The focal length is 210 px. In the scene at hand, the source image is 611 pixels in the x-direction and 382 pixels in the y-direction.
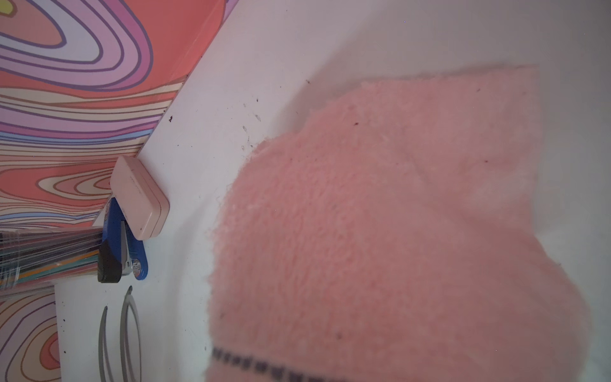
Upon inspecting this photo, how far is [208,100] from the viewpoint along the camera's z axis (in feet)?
1.071

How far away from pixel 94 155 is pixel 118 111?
0.116m

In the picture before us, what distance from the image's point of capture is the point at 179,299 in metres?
0.330

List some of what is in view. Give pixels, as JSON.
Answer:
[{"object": "rag", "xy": [380, 215]}]

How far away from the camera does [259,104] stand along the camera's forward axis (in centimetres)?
27.3

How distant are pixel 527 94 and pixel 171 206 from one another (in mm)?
432

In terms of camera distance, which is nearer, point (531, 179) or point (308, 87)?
point (531, 179)

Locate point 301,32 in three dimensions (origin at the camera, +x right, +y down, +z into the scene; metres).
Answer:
(0.008, -0.171, 0.248)

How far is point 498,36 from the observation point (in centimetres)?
15.6

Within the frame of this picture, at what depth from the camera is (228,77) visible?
1.010ft

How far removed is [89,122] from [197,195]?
0.810 feet

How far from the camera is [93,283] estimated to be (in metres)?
0.501

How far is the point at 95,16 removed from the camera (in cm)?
27.7

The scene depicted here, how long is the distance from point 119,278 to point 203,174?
0.217m

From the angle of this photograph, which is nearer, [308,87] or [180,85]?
[308,87]

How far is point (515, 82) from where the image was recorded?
14.7cm

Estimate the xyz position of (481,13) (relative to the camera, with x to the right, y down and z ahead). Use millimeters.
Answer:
(143, -126, 163)

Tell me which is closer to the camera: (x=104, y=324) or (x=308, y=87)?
(x=308, y=87)
